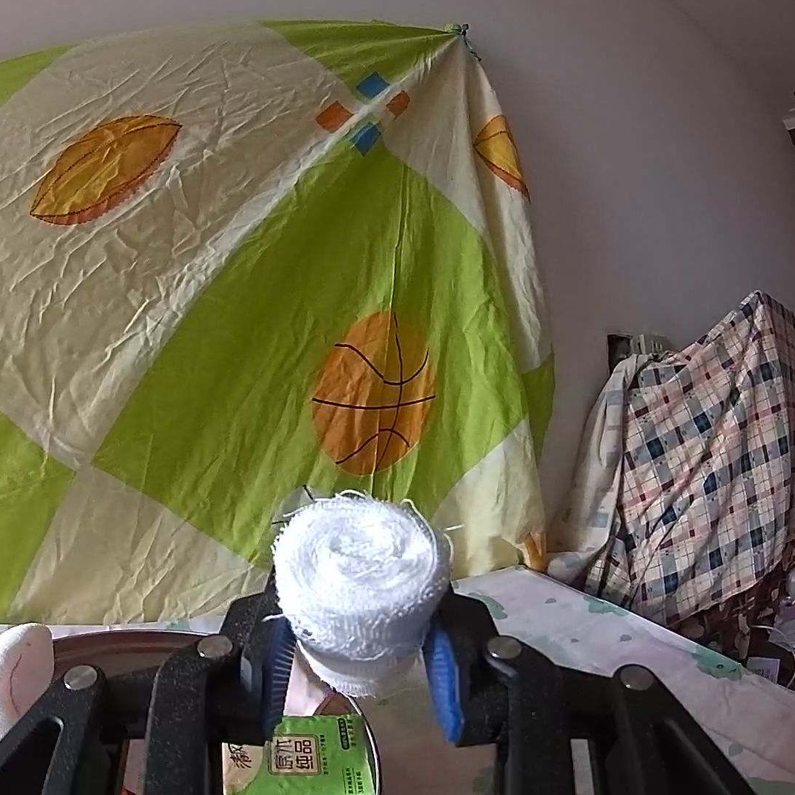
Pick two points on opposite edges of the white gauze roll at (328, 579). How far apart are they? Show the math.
Real size ≈ 3.4 cm
Opposite edges: (273, 555), (428, 623)
Size in pixels = √((428 - 273)² + (623 - 555)²) = 169 px
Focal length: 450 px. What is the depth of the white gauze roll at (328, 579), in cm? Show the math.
Depth = focal length · real size / size in pixels = 450 · 3.4 / 169 = 9.1 cm
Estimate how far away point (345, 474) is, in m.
0.457
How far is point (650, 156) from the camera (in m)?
0.600
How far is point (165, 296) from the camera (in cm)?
36.9
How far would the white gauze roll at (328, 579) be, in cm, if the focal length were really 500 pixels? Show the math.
Depth = focal length · real size / size in pixels = 500 · 3.4 / 169 = 10.1 cm
